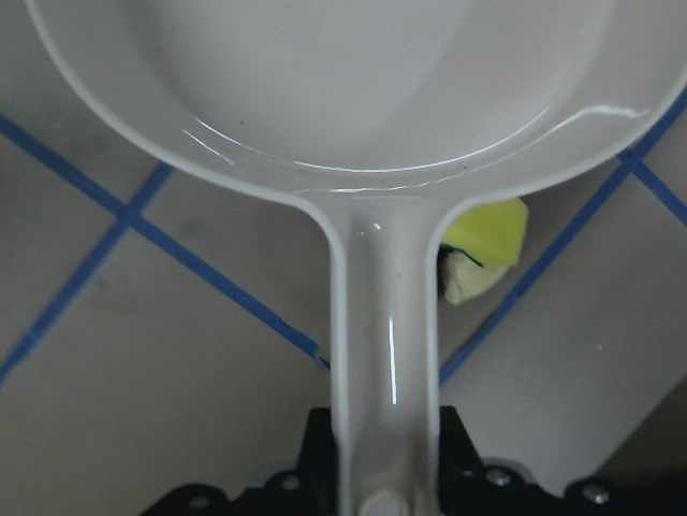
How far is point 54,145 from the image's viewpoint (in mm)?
302

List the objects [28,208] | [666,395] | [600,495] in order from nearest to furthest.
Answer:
[600,495]
[28,208]
[666,395]

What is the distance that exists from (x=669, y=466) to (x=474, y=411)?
17.7 cm

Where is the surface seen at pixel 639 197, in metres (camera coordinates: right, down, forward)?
(0.206, -0.044, 0.348)

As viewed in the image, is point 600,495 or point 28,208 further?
point 28,208

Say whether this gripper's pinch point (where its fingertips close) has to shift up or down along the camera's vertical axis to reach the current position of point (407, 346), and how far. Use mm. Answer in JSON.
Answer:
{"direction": "up", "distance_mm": 32}

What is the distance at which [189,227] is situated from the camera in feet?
1.054

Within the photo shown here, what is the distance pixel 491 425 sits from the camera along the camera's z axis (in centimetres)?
37.6

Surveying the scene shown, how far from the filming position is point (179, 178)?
1.030ft

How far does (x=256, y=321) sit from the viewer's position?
34.0 cm

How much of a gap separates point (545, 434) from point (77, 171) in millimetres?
379

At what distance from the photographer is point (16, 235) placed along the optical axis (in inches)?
12.25

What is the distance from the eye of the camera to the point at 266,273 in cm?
33.3

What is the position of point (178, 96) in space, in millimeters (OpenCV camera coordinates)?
(-68, -67, 204)

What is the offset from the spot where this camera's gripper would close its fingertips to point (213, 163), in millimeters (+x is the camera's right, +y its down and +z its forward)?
(-59, -91, 15)

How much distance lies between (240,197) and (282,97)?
12.2cm

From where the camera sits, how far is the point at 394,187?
0.663 ft

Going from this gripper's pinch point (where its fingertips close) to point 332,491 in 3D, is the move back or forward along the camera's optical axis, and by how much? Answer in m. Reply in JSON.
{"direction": "back", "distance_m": 0.029}

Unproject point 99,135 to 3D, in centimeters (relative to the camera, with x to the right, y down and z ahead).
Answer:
(-15.0, -7.5, 30.4)

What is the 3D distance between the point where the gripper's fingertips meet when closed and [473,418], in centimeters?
23.8

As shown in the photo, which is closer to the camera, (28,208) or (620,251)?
(28,208)

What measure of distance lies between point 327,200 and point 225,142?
76 millimetres

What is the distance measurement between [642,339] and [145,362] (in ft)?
1.183

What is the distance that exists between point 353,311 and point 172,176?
21.0cm

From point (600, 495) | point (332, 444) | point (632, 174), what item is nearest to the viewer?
point (600, 495)

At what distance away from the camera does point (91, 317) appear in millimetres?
327
